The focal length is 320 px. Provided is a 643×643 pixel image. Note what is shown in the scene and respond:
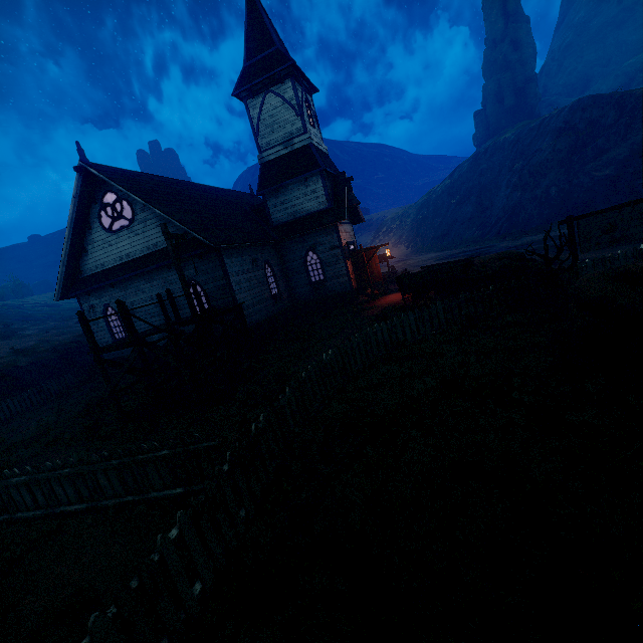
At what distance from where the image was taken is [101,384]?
16.3 m

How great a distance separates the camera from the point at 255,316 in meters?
16.3

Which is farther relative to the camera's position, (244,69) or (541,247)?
(541,247)

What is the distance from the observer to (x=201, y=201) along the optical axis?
60.2 feet

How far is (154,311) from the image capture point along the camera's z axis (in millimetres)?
16672

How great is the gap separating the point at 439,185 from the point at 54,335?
213ft

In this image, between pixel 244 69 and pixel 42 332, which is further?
pixel 42 332

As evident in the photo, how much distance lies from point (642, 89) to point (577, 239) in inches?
1026

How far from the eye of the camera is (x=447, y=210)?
53.0 metres

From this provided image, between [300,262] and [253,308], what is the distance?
5.13 metres

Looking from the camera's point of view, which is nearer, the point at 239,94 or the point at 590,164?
the point at 239,94

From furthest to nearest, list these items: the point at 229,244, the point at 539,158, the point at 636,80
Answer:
the point at 636,80, the point at 539,158, the point at 229,244

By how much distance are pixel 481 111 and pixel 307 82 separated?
61232 mm

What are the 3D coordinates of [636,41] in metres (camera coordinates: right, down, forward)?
(66.19, -58.80, 67.56)

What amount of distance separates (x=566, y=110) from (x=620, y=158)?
14.2 metres

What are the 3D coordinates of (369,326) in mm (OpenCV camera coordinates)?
(1968, 186, 13258)

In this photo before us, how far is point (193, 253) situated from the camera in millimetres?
14430

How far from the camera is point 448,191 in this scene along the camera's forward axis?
56250mm

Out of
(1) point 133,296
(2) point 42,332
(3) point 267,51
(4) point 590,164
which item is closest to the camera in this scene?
(1) point 133,296

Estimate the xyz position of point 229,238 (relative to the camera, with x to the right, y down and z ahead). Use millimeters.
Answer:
(-4309, -3885, 15070)

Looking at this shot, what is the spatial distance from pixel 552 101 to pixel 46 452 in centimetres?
10003

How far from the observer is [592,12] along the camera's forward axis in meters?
79.8

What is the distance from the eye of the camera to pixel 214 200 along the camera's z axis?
20000 mm
